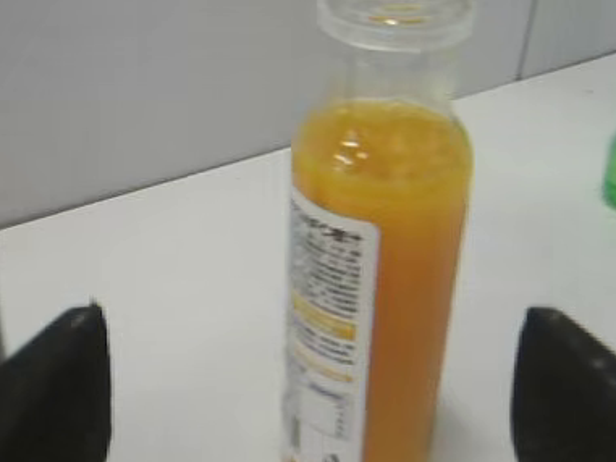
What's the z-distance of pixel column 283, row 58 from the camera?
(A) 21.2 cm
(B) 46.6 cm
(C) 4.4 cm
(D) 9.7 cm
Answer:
B
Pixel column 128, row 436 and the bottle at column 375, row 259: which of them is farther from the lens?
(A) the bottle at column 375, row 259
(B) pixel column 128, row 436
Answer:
B
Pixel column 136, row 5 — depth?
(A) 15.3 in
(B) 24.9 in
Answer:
A
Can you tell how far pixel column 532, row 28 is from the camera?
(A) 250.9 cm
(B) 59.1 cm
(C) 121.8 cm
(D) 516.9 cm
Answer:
B
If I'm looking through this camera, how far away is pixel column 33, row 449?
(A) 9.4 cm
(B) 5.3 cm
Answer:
A
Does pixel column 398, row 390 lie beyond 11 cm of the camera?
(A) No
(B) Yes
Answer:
B
